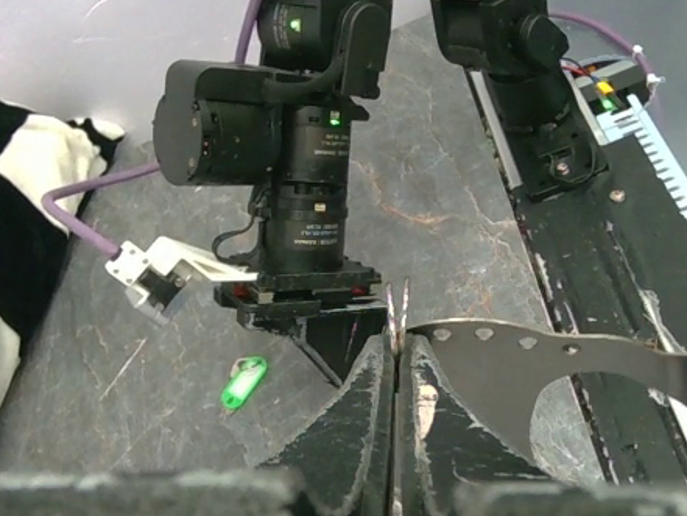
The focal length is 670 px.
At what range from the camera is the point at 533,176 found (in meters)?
0.554

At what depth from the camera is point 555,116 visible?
56.5cm

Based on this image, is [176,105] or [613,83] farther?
[613,83]

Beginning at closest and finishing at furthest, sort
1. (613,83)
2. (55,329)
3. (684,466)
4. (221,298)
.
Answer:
(684,466) → (221,298) → (613,83) → (55,329)

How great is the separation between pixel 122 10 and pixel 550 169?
569 mm

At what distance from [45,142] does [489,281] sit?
566 millimetres

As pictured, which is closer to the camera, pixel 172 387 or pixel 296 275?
pixel 296 275

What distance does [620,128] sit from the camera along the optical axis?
55.3 centimetres

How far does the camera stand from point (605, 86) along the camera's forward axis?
1.935 feet

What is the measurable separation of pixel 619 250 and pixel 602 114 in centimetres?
15.5

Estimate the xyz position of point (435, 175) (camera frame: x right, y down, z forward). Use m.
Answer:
(0.086, -0.077, 0.623)

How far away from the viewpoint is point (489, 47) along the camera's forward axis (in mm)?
504

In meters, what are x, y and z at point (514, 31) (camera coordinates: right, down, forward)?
(0.128, -0.169, 0.495)

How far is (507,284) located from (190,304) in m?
0.315

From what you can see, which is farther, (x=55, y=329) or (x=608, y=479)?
(x=55, y=329)

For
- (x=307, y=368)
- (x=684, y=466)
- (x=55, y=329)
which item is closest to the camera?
(x=684, y=466)

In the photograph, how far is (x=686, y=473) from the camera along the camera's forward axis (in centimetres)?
36.9

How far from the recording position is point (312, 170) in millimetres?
410

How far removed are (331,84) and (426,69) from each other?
370 millimetres

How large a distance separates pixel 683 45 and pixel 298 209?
15.88 inches

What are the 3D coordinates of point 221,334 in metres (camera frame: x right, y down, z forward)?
(-0.108, 0.069, 0.621)

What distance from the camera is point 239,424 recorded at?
0.546m

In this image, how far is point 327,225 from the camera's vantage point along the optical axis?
1.398 ft
